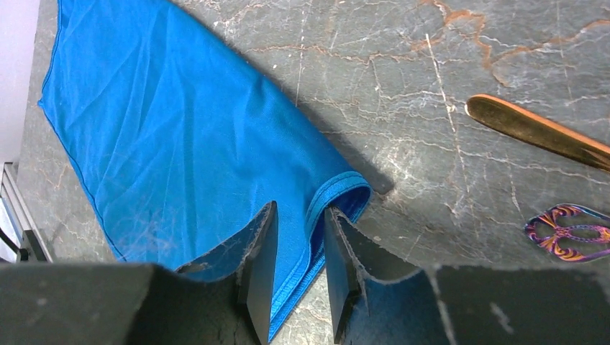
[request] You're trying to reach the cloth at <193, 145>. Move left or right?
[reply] left
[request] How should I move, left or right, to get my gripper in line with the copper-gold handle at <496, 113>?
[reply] right
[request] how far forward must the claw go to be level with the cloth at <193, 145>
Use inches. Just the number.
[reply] 3.4
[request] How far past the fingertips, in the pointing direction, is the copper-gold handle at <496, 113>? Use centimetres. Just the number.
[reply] 1.4
